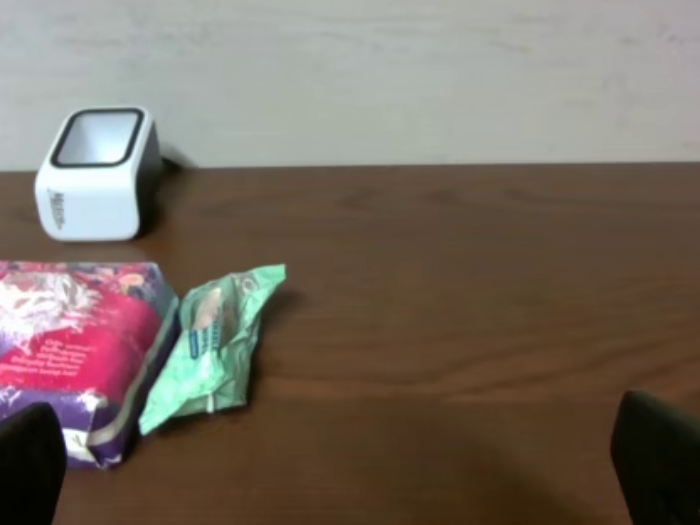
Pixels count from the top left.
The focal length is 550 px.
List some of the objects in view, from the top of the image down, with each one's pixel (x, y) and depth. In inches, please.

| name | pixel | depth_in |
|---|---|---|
| white device | [98, 179] | 17.9 |
| light green packet | [207, 367] | 11.2 |

